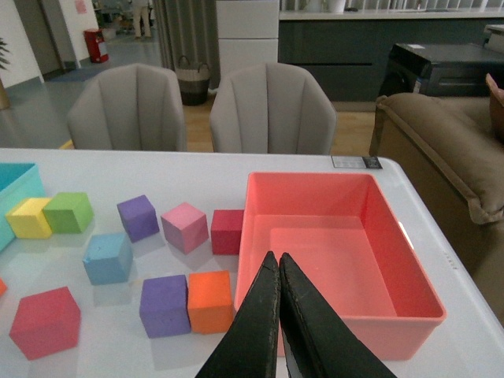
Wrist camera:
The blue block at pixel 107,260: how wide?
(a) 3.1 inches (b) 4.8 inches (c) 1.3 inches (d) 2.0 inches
(a)

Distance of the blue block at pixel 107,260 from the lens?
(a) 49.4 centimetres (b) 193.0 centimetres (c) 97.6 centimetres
(a)

